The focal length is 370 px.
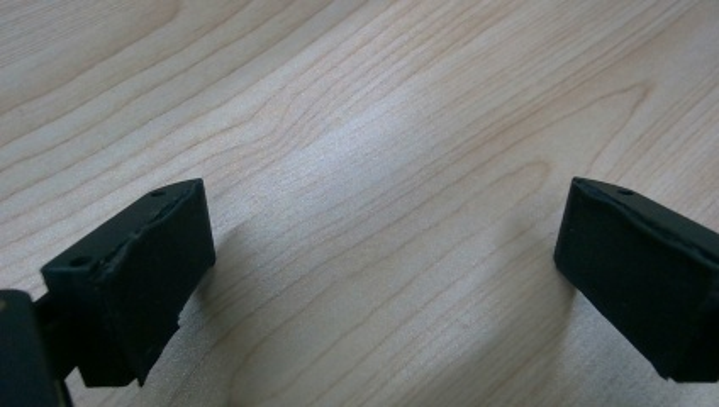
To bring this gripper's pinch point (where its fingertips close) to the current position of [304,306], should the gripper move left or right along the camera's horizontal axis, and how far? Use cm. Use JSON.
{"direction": "left", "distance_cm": 2.4}

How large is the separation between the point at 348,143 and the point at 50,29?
0.11m

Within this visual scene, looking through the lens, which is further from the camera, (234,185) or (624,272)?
(234,185)

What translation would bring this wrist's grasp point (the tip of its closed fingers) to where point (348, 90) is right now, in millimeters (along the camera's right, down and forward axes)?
(-14, -38, 7)

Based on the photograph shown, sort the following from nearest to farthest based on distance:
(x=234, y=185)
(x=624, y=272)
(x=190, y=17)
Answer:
(x=624, y=272) → (x=234, y=185) → (x=190, y=17)

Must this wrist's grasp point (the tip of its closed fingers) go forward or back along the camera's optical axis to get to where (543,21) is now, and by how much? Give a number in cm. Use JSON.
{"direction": "forward", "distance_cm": 2.0}

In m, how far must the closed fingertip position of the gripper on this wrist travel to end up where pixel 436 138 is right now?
0.03

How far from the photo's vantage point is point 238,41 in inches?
4.96

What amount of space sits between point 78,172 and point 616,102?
6.60 inches

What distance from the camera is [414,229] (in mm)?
101

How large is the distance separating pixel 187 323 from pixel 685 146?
15.3 cm

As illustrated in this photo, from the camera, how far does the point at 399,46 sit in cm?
12.6

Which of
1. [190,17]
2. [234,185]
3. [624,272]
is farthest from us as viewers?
[190,17]

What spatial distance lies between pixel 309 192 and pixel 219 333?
1.70 inches

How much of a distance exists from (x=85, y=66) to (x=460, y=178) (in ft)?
0.42

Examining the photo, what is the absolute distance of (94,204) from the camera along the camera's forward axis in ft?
0.34

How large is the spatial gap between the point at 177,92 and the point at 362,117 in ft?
0.20

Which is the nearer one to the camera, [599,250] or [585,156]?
[599,250]

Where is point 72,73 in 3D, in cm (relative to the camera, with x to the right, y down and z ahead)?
(-9.5, -4.3, 12.0)

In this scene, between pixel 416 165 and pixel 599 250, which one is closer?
pixel 599 250

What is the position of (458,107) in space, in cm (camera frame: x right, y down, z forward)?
(3.1, -3.1, 11.7)

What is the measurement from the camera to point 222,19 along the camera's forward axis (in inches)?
5.11

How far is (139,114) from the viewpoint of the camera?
11.4 centimetres

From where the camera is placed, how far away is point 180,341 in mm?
90

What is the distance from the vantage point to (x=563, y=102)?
0.12 metres

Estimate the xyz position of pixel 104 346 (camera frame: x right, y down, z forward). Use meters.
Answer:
(-0.040, 0.022, 0.057)

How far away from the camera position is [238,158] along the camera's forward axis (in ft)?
0.36
